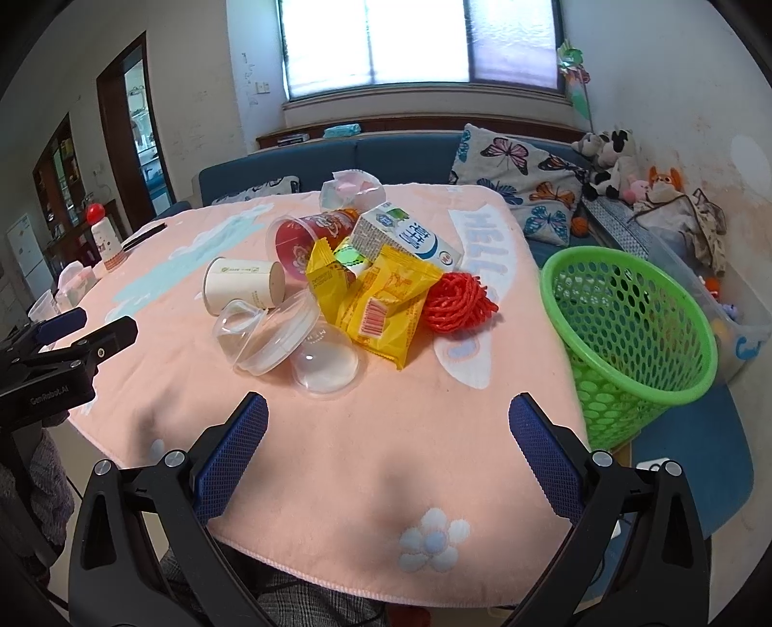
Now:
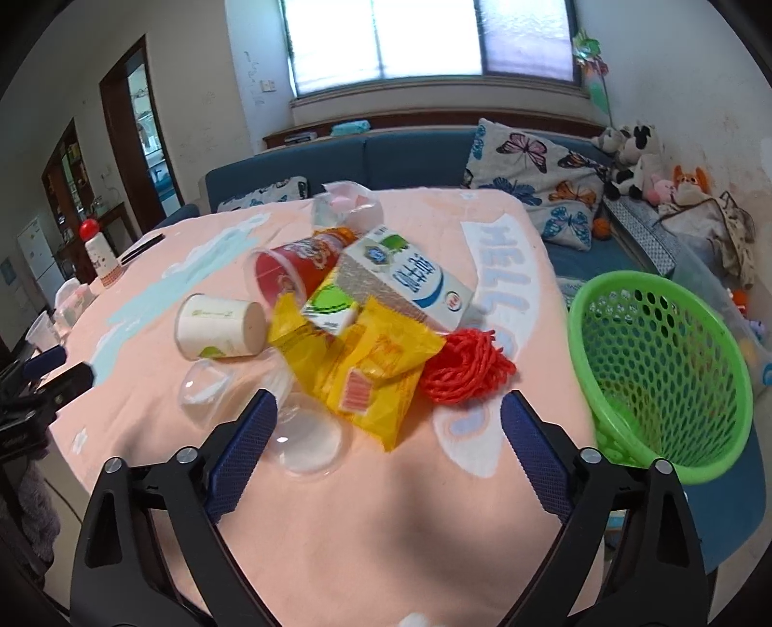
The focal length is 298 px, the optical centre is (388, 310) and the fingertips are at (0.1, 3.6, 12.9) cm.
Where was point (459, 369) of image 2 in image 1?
[454, 298]
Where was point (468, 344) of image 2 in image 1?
[460, 280]
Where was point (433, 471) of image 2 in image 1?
[436, 383]
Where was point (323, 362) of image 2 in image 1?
[344, 299]
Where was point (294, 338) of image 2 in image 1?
[325, 274]
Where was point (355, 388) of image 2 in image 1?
[372, 314]
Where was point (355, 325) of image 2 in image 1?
[372, 267]
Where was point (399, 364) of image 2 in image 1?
[408, 291]
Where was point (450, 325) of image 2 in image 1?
[445, 270]
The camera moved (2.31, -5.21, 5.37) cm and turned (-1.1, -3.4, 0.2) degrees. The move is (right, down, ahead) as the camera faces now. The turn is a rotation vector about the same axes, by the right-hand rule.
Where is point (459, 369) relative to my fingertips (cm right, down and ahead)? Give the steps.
In image 1: (454, 298)
Lens distortion: small
With the camera's turn undone = (454, 298) rotated by (1.1, 3.4, -0.2) degrees = (473, 292)
Parallax in y = 292 - 369 = -77 px
Pixels from centre = 292 - 310 = -18 px
Depth = (focal length × move down - pixels from centre × move ahead) / parallax = (298 × (-5.21) - (-18) × 5.37) / (-77) = (-1552.58 - (-96.66)) / (-77) = -1455.92 / (-77) = 18.9 cm
Right of the camera = (x - centre x) × depth / focal length = (459 - 388) × 18.9 / 298 = 4.5 cm
Down from the camera = (y - centre y) × depth / focal length = (369 - 310) × 18.9 / 298 = 3.7 cm
From the fingertips = (right, down, depth) - fingertips = (4.5, 3.7, 18.9) - (0.1, 3.6, 12.9) = (4.4, 0.1, 6.0) cm
Between the fingers? no
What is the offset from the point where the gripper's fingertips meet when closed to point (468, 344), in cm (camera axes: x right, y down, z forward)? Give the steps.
In image 1: (460, 280)
Lens distortion: small
With the camera's turn undone = (460, 280) rotated by (1.1, 3.4, -0.2) degrees = (479, 273)
Parallax in y = 273 - 344 = -71 px
Pixels from centre = 273 - 310 = -37 px
Depth = (focal length × move down - pixels from centre × move ahead) / parallax = (298 × (-5.21) - (-37) × 5.37) / (-71) = (-1552.58 - (-198.69)) / (-71) = -1353.89 / (-71) = 19.1 cm
Right of the camera = (x - centre x) × depth / focal length = (468 - 388) × 19.1 / 298 = 5.1 cm
Down from the camera = (y - centre y) × depth / focal length = (344 - 310) × 19.1 / 298 = 2.2 cm
From the fingertips = (right, down, depth) - fingertips = (5.1, 2.2, 19.1) - (0.1, 3.6, 12.9) = (5.0, -1.4, 6.2) cm
Between the fingers? no
